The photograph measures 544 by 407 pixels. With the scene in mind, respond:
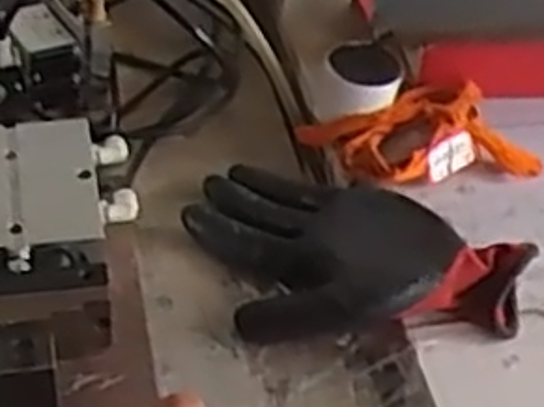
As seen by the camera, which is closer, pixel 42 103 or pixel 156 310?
pixel 156 310

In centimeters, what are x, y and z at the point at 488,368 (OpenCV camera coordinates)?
(11.7, 9.0, 62.6)

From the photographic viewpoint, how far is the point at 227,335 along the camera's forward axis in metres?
0.66

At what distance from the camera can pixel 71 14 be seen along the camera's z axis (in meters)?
0.77

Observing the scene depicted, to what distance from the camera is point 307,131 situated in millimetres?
755

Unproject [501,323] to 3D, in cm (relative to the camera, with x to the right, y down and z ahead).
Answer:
(12.7, 6.7, 63.9)

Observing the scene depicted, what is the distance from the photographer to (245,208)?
0.72 m

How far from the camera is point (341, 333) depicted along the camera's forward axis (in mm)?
645

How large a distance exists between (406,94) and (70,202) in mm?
244

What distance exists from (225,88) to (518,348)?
27.9 centimetres

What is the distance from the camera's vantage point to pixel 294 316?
2.133 feet

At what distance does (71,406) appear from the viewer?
1.977 ft

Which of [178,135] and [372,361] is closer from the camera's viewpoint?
[372,361]

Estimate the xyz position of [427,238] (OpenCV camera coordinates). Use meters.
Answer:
(0.090, 0.020, 0.668)

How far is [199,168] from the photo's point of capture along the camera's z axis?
2.510 ft

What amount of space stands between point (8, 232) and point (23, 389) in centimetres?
9.5

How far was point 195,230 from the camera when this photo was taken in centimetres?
71.2

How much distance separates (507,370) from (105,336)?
8.61 inches

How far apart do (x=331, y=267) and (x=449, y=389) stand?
10.2 cm

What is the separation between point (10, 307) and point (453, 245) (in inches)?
9.92
